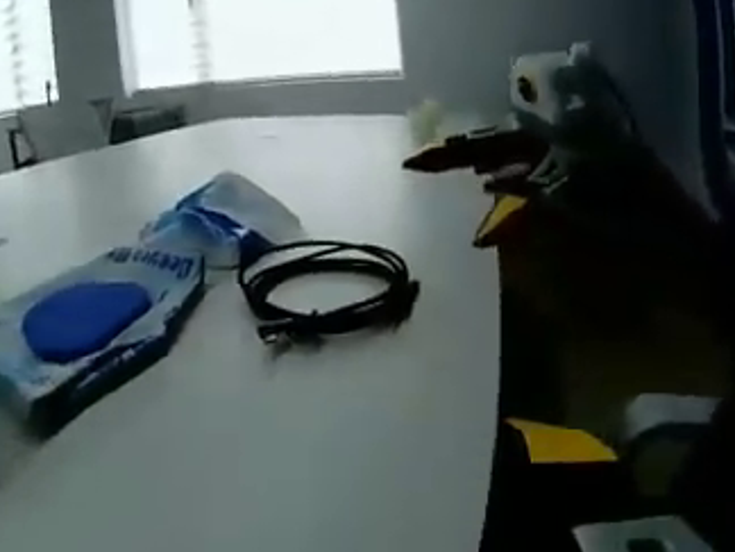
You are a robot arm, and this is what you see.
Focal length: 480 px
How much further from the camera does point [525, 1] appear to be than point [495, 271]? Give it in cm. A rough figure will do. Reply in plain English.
Depth difference is 156 cm.
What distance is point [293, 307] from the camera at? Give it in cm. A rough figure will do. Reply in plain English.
Depth: 36 cm.
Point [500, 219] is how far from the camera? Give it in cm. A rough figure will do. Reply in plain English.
Point [500, 219] sits about 34 cm away.
